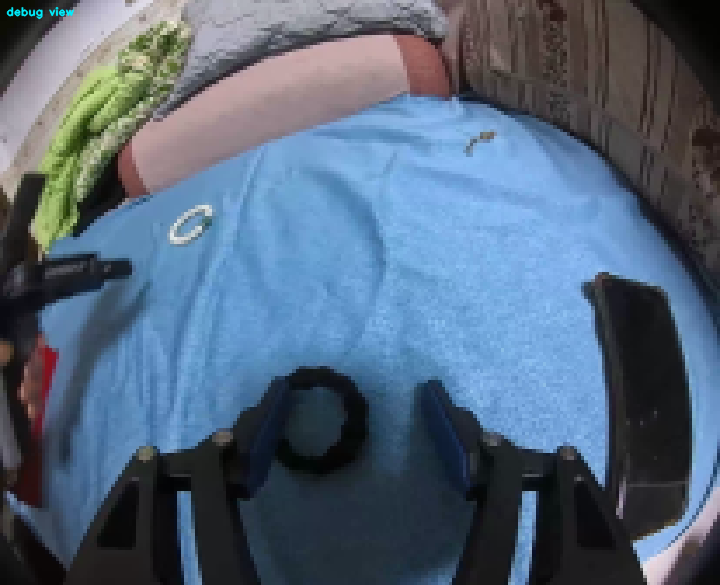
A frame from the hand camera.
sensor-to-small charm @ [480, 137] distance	10.8 inches
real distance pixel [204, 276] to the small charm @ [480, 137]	13.9 inches
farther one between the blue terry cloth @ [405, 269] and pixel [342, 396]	The blue terry cloth @ [405, 269]
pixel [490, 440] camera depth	2.8 inches
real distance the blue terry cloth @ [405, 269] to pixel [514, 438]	4.7 inches
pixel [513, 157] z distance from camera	9.4 inches
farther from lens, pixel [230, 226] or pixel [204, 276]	Pixel [230, 226]
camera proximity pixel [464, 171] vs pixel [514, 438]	Pixel [514, 438]
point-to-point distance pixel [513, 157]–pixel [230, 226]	12.6 inches
